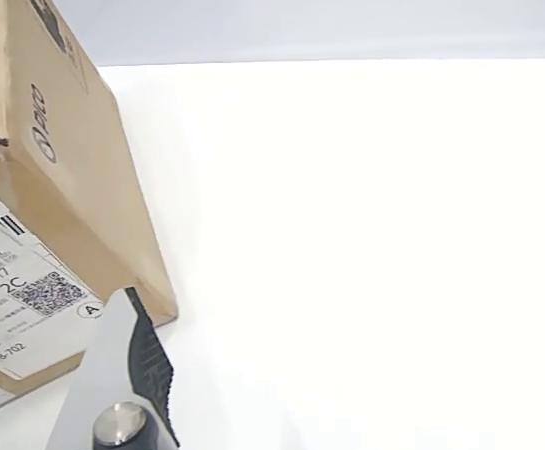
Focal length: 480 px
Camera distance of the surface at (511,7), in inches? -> Approximately 59.8 in.
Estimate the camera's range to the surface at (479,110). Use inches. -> I'd estimate 15.7 in.
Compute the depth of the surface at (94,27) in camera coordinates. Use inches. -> Close to 78.8 in.
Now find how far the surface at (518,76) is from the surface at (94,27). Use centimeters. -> Best guess: 190.5 cm.
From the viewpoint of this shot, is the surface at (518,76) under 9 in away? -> Nope.
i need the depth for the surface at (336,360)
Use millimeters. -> About 306 mm from the camera.
